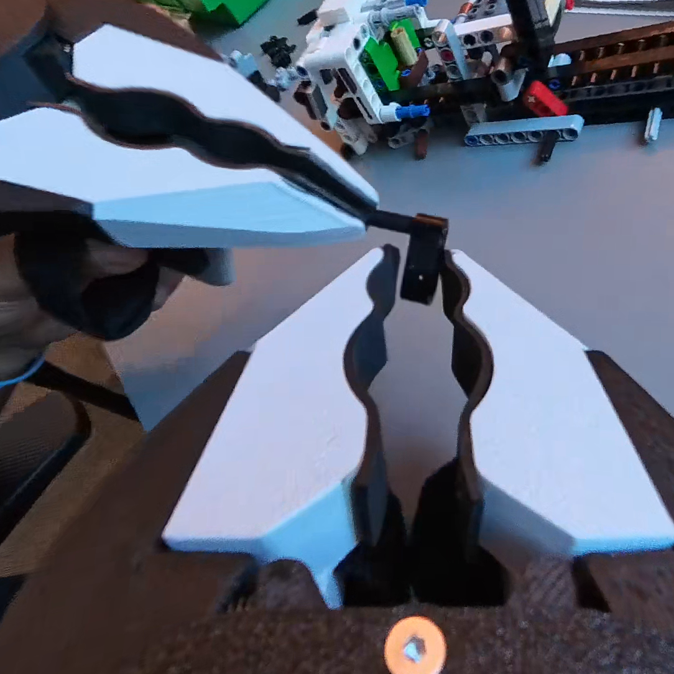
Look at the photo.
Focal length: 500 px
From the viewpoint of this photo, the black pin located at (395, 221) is 13.0 cm away.
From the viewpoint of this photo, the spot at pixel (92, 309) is 16.8 cm away.
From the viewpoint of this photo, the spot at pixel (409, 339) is 19.9 cm away.
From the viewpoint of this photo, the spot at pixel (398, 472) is 17.5 cm away.
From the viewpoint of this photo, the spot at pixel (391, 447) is 18.1 cm away.
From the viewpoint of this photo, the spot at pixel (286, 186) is 12.7 cm away.
